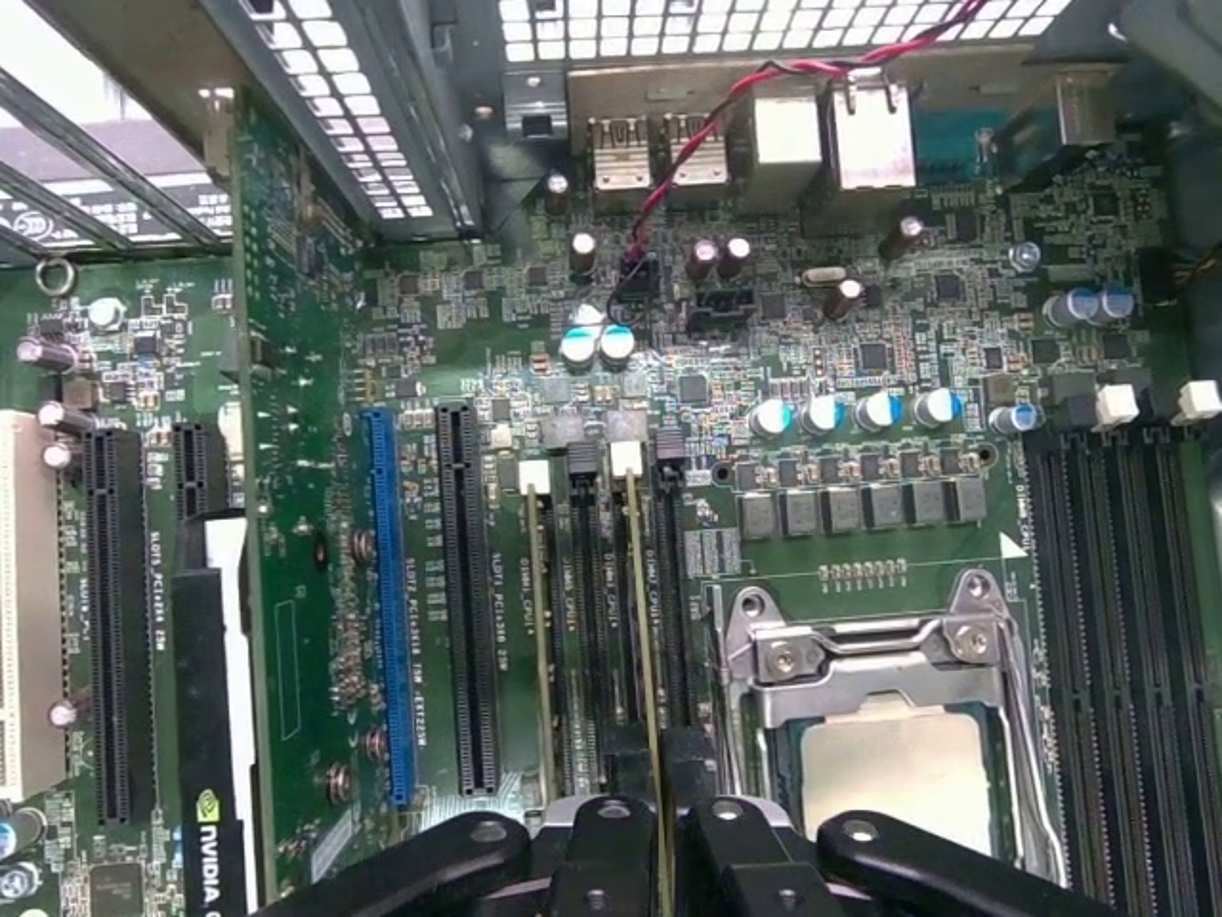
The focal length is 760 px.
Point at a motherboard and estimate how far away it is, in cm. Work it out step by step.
Pixel: (766, 505)
Edge pixels: (54, 509), (1207, 509)
Size in the image = 1207 - 54 = 1153 px
Physical size ≈ 28.5 cm
Depth = focal length * physical size / size in the image = 760 * 28.5 / 1153 = 18.8 cm
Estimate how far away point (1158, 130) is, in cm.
19.5
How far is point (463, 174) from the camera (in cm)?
16.3
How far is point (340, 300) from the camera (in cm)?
15.8
